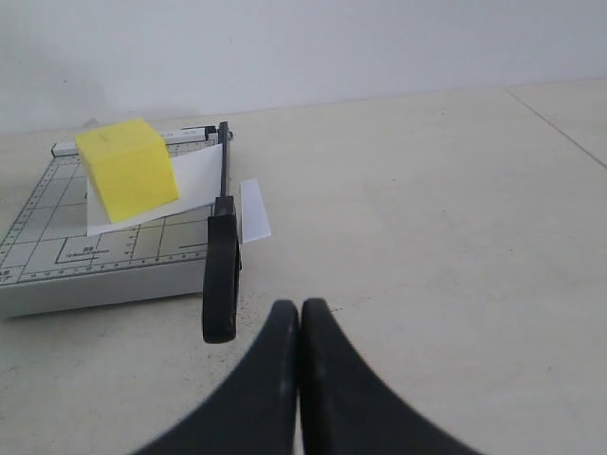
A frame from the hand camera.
distance from camera to the spot at (220,429): 64 mm
greater camera distance (the spot at (57,87), the spot at (454,271)): the spot at (57,87)
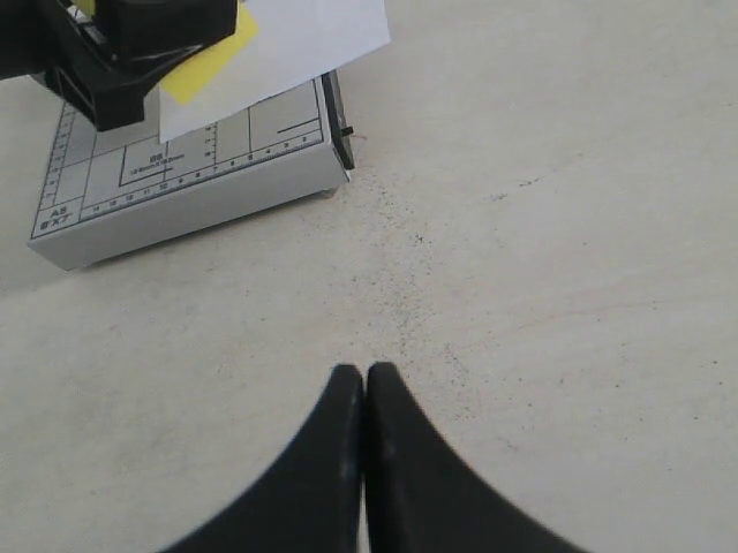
distance from camera to the spot at (23,335): 327 mm
greater camera distance (the spot at (627,258), the spot at (384,384)): the spot at (627,258)
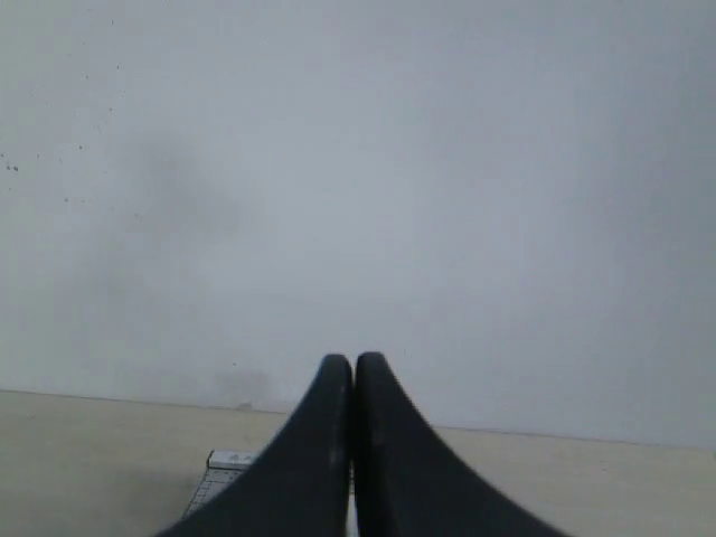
distance from camera to the spot at (342,505): 70 mm
greater camera distance (the spot at (31,47), the spot at (341,369)): the spot at (31,47)
